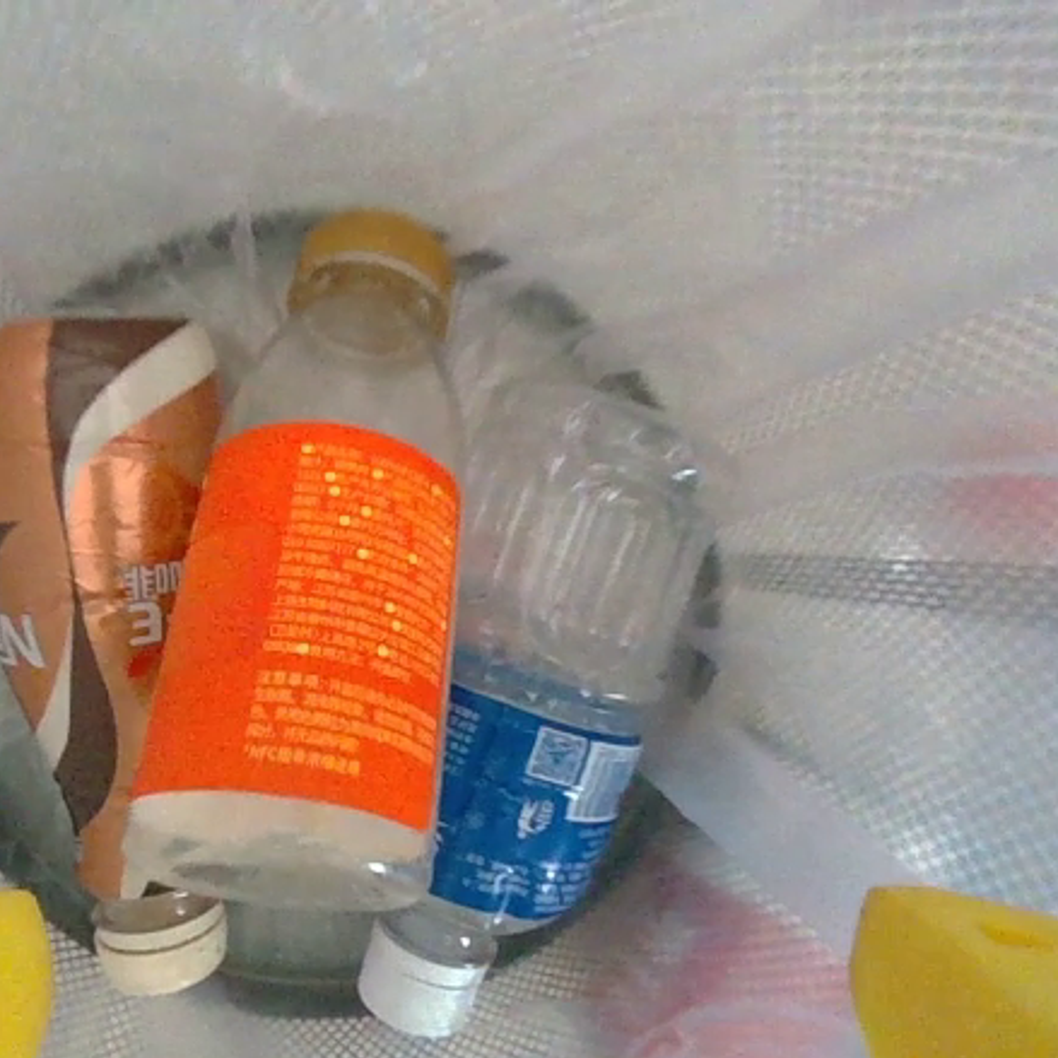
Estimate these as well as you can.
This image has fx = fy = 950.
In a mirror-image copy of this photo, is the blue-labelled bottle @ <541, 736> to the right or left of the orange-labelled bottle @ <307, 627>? left
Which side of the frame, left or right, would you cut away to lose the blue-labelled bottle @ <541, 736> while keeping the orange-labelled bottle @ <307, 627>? right
